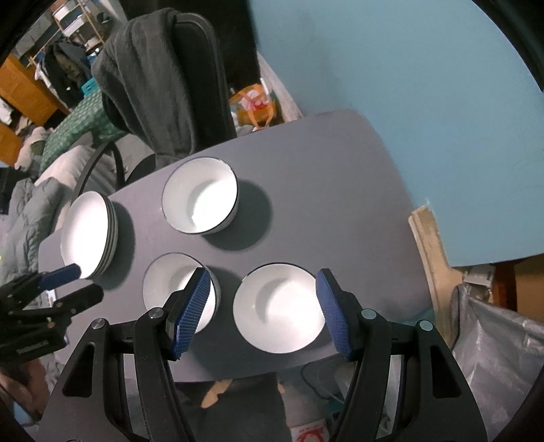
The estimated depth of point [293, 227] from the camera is 29.1 cm.
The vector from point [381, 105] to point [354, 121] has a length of 6.9 cm.
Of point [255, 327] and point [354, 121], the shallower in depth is point [255, 327].
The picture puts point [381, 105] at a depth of 25.3 cm.
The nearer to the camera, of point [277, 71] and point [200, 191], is point [200, 191].
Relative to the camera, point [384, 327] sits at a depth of 6.3 cm.
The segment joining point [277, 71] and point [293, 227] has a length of 69.5 cm.
